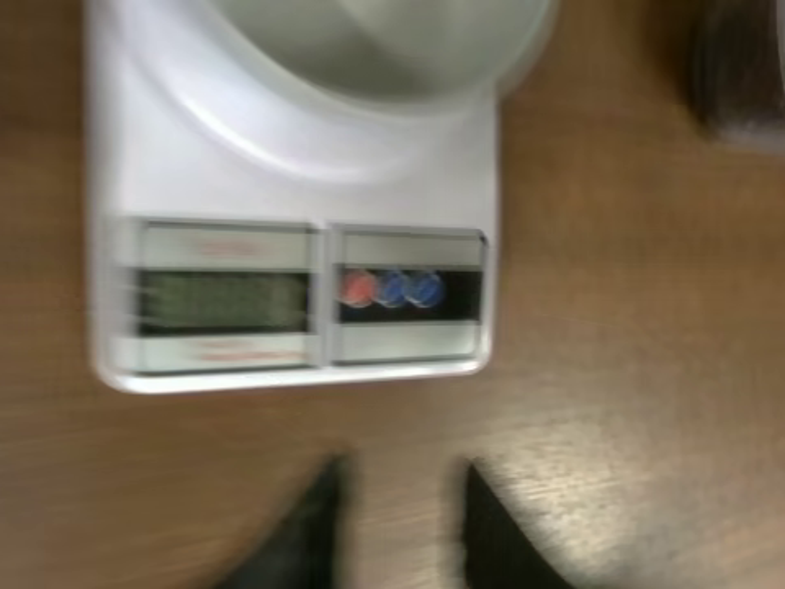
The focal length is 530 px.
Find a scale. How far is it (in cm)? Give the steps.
Position in the image: (291, 211)
Edges: (90, 197), (497, 197)
Size in the image = 497 − 90 = 407 px
Actual size ≈ 15.6 cm
Depth = focal length × actual size ÷ size in the image = 530 × 15.6 ÷ 407 = 20.3 cm
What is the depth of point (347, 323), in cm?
21.3
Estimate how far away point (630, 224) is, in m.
0.290
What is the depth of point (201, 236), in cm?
18.9
